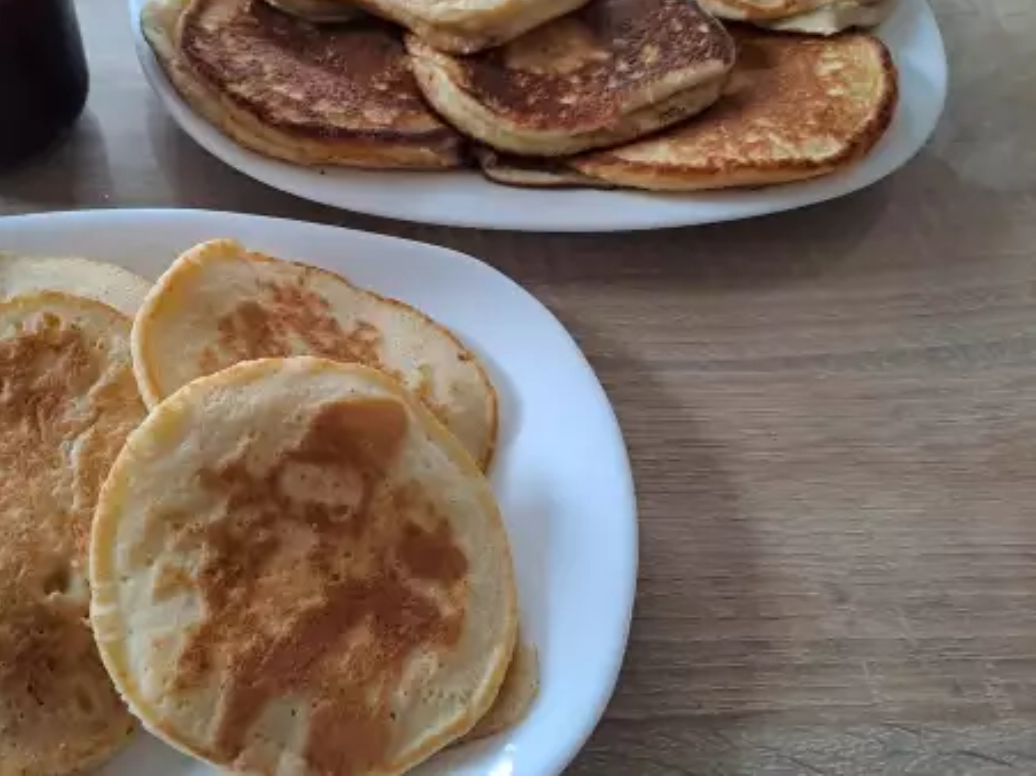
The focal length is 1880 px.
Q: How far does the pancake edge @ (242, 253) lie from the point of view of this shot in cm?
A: 47.2
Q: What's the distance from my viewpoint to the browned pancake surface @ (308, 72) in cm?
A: 53.2
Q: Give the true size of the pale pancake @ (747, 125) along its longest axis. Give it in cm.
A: 11.6
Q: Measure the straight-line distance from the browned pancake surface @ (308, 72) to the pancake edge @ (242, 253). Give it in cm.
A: 8.3
